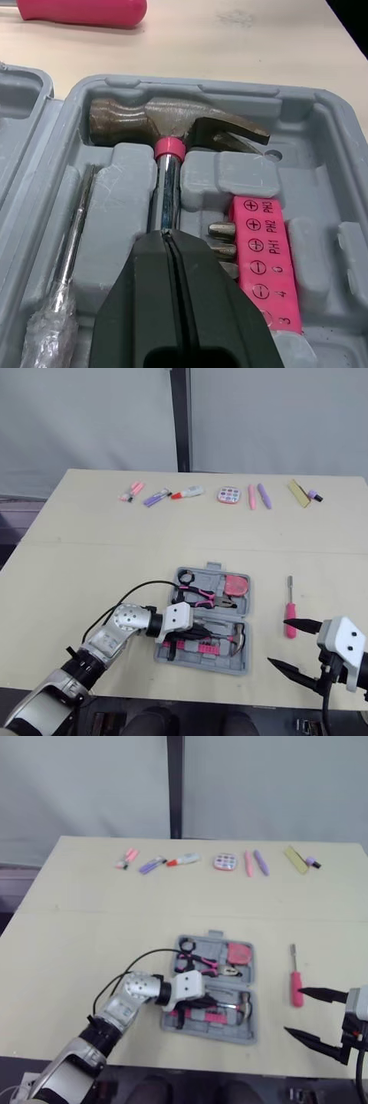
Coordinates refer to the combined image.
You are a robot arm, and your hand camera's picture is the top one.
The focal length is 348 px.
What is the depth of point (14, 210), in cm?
11.3
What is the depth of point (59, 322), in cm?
9.4
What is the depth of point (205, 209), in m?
0.121
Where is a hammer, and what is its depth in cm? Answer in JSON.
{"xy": [166, 125], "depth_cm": 14.0}
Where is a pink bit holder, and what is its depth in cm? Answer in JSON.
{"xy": [259, 256], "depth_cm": 10.4}
